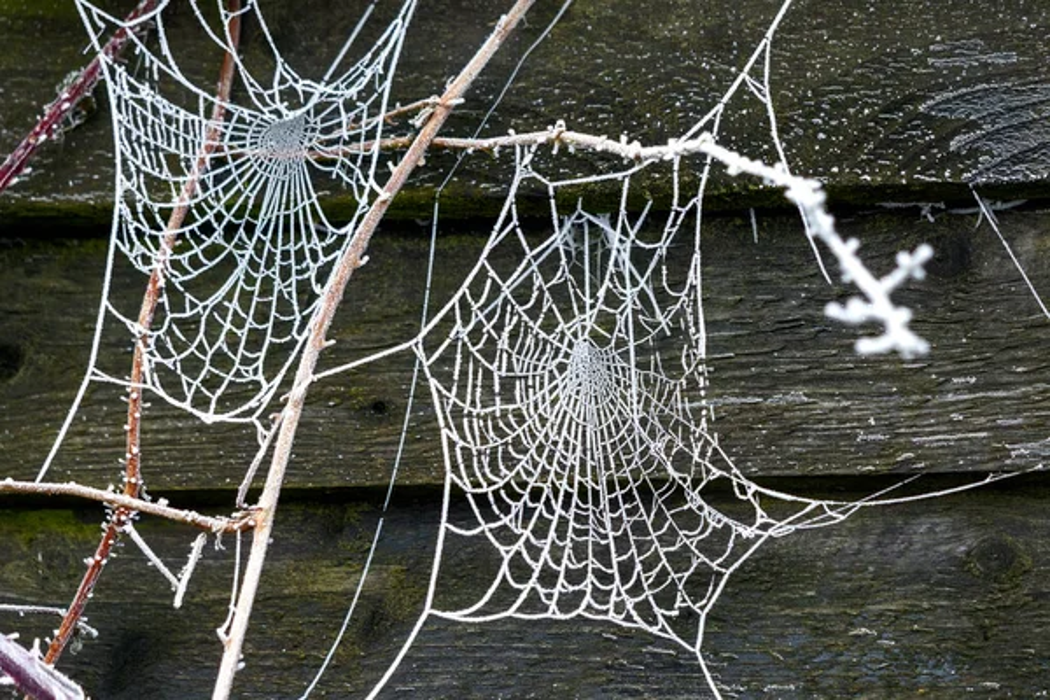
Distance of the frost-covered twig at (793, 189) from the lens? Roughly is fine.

~100 cm

